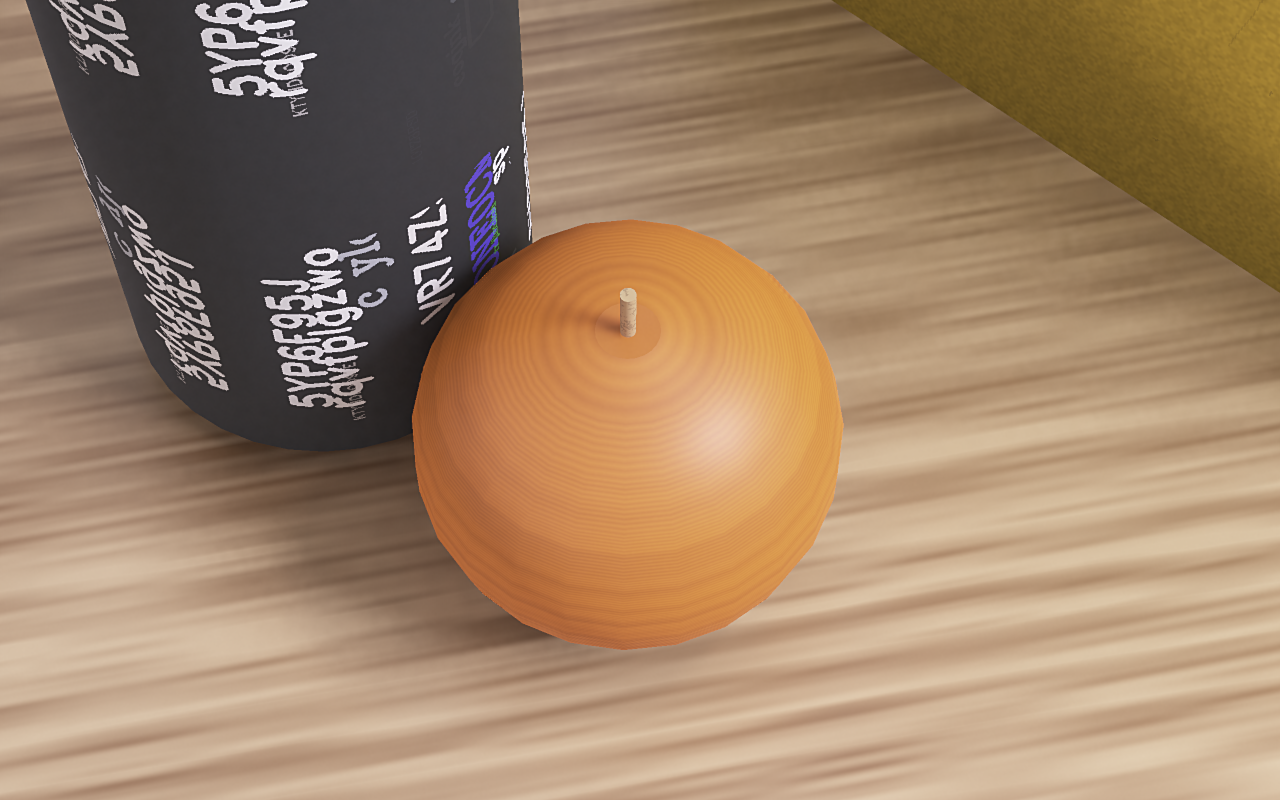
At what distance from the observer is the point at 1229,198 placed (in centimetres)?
43.9

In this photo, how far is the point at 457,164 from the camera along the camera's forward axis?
0.369 m

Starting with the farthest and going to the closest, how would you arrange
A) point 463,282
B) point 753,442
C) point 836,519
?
point 836,519, point 463,282, point 753,442

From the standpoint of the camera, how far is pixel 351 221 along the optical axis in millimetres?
364

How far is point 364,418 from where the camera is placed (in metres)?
0.415

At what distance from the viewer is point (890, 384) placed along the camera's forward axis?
437 millimetres

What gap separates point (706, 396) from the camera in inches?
14.30

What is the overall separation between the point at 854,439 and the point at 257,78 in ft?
0.479

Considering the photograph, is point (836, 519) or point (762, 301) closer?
point (762, 301)

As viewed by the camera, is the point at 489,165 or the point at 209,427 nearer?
the point at 489,165

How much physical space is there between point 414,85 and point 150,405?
4.54 inches

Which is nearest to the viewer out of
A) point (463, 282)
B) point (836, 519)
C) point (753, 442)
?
point (753, 442)

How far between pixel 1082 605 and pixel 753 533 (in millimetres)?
77

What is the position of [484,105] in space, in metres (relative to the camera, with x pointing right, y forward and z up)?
(-0.024, 0.366, 0.045)

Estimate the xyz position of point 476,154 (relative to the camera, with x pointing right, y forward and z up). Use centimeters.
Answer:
(-2.6, 37.3, 3.8)

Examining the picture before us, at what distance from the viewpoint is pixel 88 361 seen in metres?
0.439

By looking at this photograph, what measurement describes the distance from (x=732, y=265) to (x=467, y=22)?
0.204 feet

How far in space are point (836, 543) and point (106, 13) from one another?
164 millimetres

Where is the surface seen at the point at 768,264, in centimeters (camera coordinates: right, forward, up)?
(2.4, 45.0, 2.6)

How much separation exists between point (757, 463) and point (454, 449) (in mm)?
47

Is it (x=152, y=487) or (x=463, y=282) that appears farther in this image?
(x=152, y=487)

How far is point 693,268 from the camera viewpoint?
0.376 meters

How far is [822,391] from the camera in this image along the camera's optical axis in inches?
14.94
